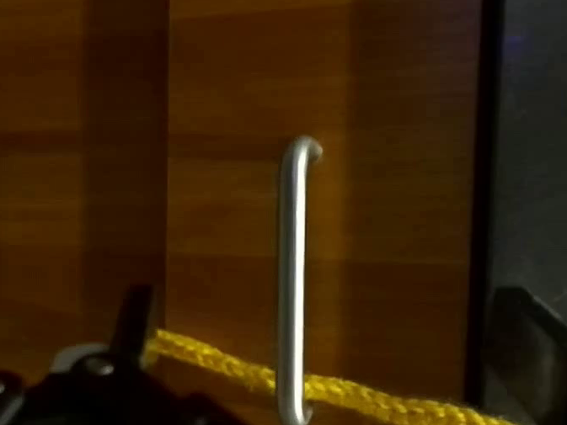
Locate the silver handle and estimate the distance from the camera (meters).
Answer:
(294, 278), 0.209 meters

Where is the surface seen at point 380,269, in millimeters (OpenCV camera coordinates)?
(34, 20, 223)

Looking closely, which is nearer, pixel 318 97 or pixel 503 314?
pixel 503 314

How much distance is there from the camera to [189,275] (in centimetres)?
24.2

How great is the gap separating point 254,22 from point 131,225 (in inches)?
3.70

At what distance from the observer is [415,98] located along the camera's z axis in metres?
0.220

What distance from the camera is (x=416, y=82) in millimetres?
220

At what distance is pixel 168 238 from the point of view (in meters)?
0.243

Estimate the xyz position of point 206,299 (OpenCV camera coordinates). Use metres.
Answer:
(-0.030, 0.034, 0.240)

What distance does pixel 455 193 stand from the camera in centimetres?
21.6

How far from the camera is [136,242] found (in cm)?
25.2

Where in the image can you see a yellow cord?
(404, 408)

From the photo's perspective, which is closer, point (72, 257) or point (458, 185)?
point (458, 185)

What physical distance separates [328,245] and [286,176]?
1.29 inches

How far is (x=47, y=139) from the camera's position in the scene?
26.1 centimetres

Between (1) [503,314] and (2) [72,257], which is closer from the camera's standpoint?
(1) [503,314]

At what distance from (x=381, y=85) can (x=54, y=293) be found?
16.1 centimetres

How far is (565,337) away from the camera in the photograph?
0.449 feet

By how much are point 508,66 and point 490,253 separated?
60 millimetres
